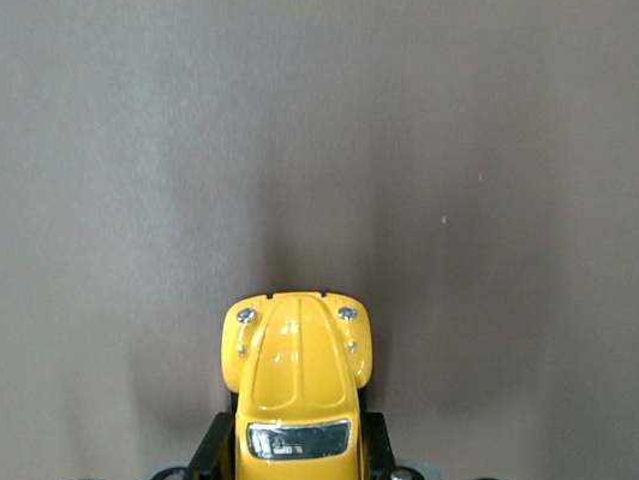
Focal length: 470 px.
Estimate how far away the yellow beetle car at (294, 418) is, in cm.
13.1
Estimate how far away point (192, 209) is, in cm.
15.1
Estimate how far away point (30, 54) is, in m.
0.14
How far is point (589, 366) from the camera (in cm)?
17.0
